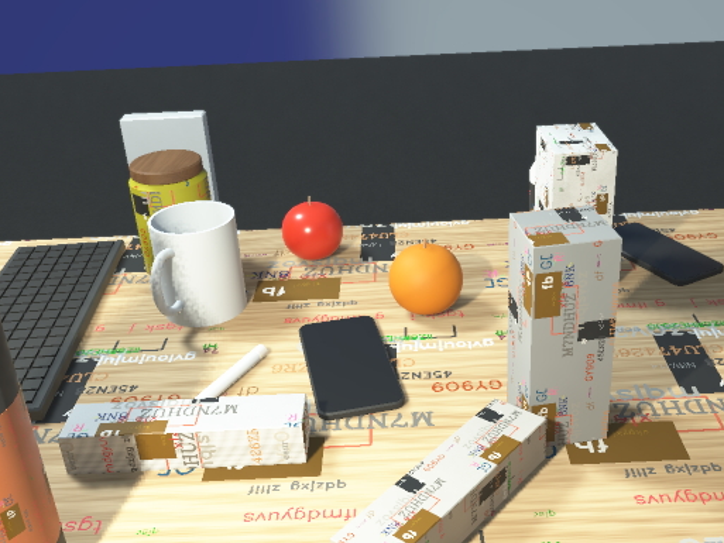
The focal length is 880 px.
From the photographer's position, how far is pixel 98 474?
0.721 metres

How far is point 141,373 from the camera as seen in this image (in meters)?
0.853

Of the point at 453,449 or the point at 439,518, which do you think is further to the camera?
the point at 453,449

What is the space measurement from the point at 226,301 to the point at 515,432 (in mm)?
376

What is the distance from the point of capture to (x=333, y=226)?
101.9 centimetres

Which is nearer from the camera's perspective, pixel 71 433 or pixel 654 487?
pixel 654 487

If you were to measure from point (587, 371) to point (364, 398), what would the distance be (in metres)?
0.201

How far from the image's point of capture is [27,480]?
1.841 feet

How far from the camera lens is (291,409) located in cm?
71.7

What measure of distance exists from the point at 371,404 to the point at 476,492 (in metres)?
0.170

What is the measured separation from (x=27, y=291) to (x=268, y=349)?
302mm

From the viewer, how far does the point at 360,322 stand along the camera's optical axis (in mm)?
895

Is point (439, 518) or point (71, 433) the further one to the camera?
point (71, 433)

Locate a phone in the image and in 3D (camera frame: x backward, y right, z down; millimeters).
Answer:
(665,255), at (-982, 344, -18)

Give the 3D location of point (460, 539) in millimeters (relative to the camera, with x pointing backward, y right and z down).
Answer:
(-619, 70, 190)

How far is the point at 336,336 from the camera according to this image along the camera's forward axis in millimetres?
873

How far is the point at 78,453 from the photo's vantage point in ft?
2.337

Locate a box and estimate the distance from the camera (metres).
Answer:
(185, 433), 0.702 metres

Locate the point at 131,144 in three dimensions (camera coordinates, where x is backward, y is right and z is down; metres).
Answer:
(-2.425, -0.623, -0.345)
